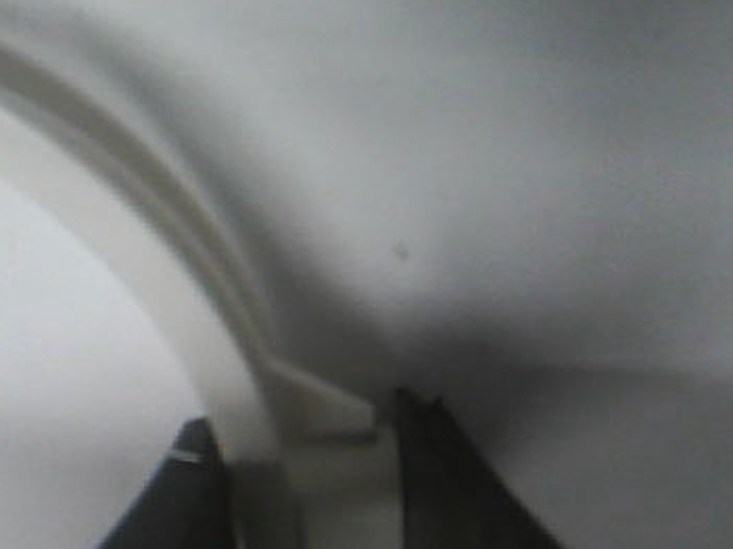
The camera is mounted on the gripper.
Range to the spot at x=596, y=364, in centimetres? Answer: The depth is 12.1 centimetres.
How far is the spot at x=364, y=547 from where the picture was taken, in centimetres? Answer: The depth is 11.3 centimetres.
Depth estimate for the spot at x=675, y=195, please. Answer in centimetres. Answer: Roughly 11.4 centimetres.
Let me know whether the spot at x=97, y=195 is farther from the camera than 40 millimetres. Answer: yes
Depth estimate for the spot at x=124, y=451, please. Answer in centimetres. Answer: The camera is 13.1 centimetres from the spot at x=124, y=451.
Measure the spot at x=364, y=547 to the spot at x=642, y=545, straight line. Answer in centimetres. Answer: They're about 3.6 centimetres apart.
